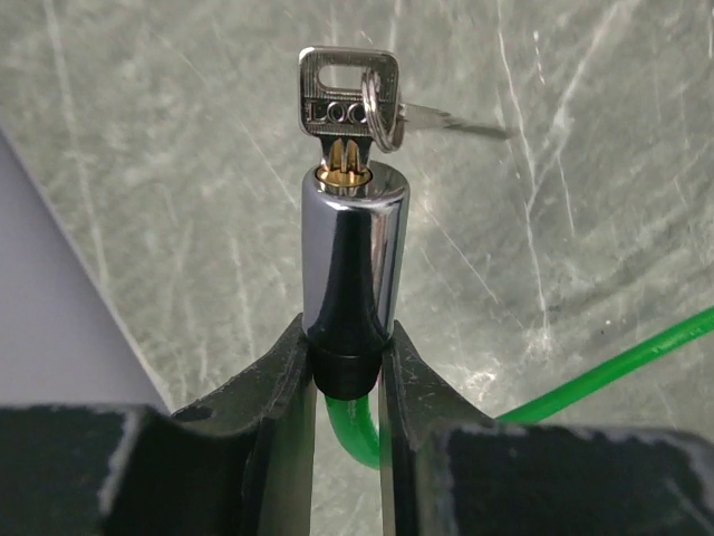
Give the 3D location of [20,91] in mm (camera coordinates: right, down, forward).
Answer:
(-287, -151, 419)

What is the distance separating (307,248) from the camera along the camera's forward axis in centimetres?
11.1

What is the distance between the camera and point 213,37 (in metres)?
0.376

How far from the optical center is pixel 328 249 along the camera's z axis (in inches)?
4.17

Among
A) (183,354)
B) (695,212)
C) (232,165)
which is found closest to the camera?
(695,212)

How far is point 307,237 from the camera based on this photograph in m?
0.110

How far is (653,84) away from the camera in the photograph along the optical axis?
317 millimetres

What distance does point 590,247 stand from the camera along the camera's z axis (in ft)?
1.116

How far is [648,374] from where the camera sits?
344mm

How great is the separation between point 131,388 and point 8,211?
0.188 metres

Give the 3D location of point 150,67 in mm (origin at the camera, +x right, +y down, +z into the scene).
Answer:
(-166, -160, 391)

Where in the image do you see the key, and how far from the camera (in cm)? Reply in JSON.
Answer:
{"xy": [347, 95], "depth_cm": 10.1}

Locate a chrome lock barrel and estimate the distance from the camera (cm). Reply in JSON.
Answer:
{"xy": [355, 257], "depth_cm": 10.5}

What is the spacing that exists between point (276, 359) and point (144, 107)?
0.363m

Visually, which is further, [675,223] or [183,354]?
[183,354]

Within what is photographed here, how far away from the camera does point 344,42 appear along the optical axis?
35.6 cm

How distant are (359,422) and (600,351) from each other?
0.958ft

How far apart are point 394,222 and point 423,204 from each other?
262 millimetres

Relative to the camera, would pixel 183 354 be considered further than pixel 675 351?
Yes
